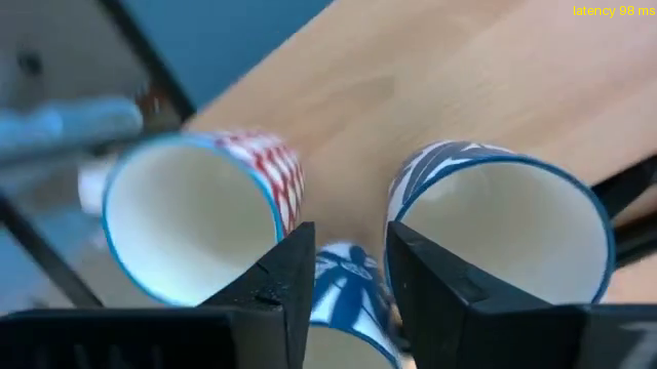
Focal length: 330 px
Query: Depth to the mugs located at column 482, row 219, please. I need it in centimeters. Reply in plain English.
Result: Its depth is about 21.5 centimeters.
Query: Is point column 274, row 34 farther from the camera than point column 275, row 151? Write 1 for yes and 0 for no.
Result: 1
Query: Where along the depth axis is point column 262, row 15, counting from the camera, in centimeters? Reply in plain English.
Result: Roughly 27.0 centimeters.
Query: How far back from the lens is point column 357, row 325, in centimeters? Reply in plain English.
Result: 14.6 centimeters or so.
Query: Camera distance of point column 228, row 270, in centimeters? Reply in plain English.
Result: Approximately 20.0 centimeters.
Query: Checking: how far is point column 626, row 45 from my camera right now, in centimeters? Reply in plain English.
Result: Around 20.0 centimeters.
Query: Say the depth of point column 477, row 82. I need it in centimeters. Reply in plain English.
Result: Close to 21.7 centimeters.
